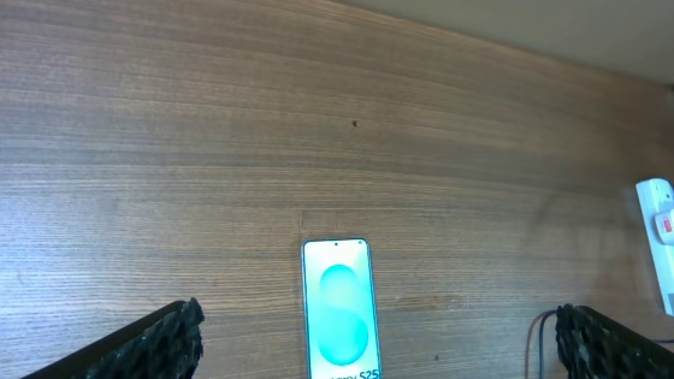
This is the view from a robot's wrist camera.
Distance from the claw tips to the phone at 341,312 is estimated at 30.0 cm.
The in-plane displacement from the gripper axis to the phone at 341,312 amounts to 4.3 cm left and 20.6 cm down.
